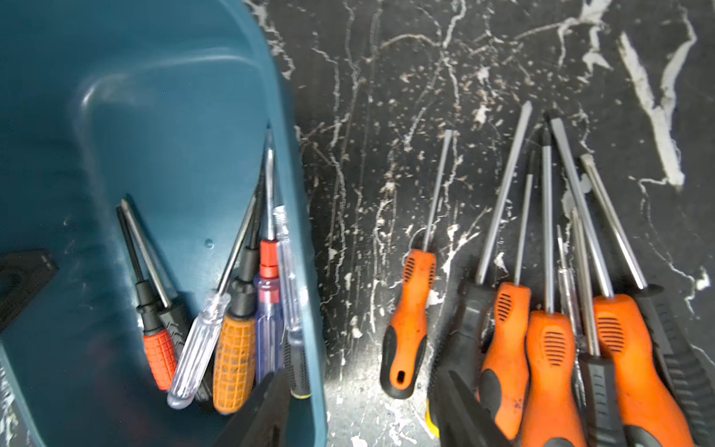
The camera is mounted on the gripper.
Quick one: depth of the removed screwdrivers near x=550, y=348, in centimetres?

Around 15.4 cm.

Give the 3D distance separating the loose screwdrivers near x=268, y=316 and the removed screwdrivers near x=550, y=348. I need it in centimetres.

Roughly 16.0 cm in a straight line.

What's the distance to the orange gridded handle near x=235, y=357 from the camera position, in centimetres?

Roughly 19.1 cm.

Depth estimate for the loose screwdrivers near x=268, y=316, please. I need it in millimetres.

187 mm from the camera.

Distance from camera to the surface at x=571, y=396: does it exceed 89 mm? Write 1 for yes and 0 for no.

1

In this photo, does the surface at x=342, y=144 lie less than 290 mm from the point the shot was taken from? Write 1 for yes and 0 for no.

1

